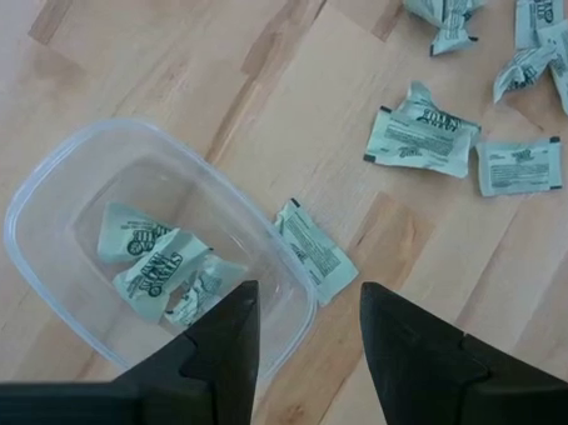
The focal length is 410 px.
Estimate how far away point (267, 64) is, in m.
0.24
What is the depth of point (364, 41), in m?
0.25
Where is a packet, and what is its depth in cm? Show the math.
Pixel: (519, 166)
Endpoints: (518, 143), (523, 193)
Size in pixels = sqrt((523 - 518)^2 + (193 - 143)^2) = 50 px
Actual size: about 3.2 cm
Distance = focal length * actual size / size in pixels = 410 * 3.2 / 50 = 26.2 cm
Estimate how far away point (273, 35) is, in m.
0.24
